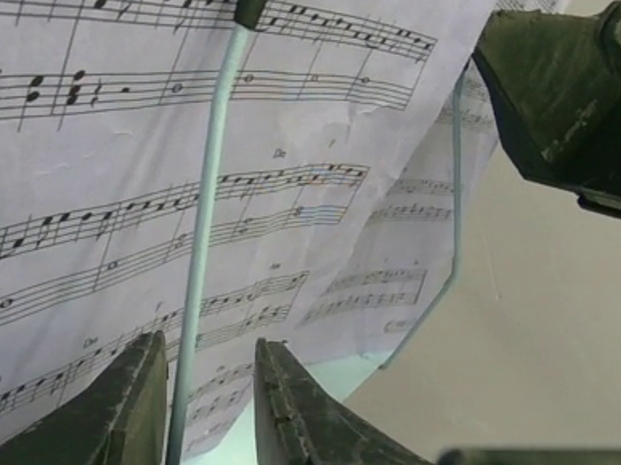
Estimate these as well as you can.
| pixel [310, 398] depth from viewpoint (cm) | 10.3 |
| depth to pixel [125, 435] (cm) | 8.5 |
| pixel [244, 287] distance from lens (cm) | 20.7 |
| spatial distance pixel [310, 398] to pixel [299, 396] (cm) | 0.2 |
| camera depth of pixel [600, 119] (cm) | 28.2 |
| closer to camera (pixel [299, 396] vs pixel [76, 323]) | pixel [299, 396] |
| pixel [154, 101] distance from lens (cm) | 12.0 |
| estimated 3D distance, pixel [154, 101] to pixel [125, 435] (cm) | 6.0 |
